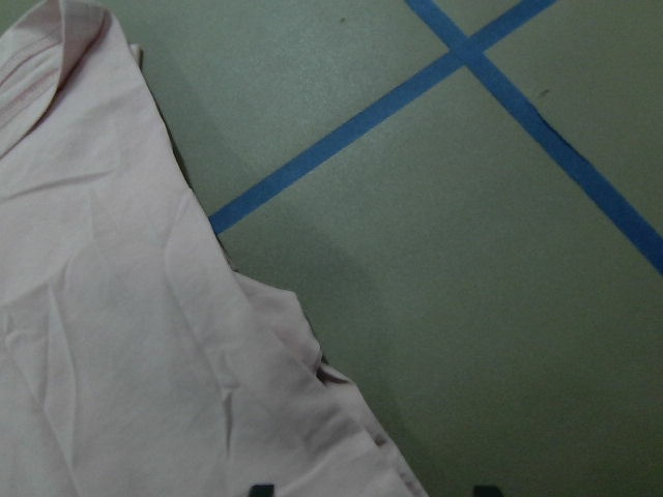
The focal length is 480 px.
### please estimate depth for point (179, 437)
19.3 cm

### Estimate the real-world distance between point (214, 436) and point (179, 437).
1.5 cm

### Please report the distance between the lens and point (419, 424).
18.1 cm

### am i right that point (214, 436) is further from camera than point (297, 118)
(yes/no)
no

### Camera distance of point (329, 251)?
20.4 cm

